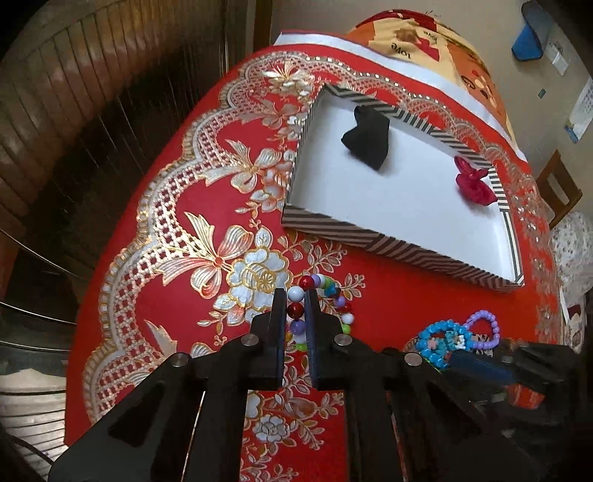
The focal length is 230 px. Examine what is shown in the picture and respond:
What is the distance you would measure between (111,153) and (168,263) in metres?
0.242

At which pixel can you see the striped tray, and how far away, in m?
[408, 256], 0.188 m

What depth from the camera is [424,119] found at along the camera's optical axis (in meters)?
0.316

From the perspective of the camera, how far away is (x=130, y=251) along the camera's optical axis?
17.1 centimetres

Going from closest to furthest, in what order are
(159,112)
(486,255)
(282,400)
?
(282,400) → (486,255) → (159,112)

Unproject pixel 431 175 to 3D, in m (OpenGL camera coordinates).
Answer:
(0.192, 0.094, -0.265)

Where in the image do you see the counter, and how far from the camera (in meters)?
(156, 237), 0.180 meters

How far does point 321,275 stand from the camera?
0.606 ft

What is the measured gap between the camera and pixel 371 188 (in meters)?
0.233

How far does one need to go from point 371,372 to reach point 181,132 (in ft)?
0.970

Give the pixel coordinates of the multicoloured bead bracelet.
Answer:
(297,295)

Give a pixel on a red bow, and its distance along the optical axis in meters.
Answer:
[474,185], 0.249 meters

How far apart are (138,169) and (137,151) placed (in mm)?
35

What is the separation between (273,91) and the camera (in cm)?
29.1

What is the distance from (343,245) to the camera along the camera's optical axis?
203 millimetres

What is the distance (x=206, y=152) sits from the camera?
22.7 centimetres

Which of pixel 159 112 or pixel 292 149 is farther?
pixel 159 112

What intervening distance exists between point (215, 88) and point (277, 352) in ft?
1.188

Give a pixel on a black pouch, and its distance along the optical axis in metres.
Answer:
[367,141], 0.230 metres

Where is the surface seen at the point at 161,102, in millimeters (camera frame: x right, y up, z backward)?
(-248, 263, -317)

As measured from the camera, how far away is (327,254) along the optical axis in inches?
7.77

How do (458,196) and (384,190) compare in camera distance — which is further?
(458,196)
